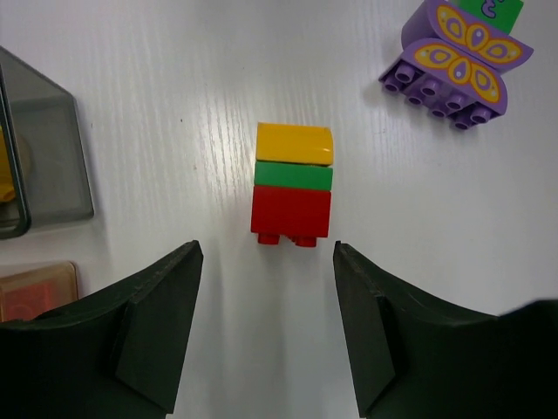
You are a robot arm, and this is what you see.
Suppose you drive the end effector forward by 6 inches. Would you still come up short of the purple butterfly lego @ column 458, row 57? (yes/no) No.
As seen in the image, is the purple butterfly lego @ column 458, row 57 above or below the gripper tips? The purple butterfly lego @ column 458, row 57 appears above the gripper tips in the image.
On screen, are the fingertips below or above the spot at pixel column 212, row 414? In the photo, the fingertips are above the spot at pixel column 212, row 414.
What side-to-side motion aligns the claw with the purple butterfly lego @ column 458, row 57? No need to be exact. Around 4 inches to the right.
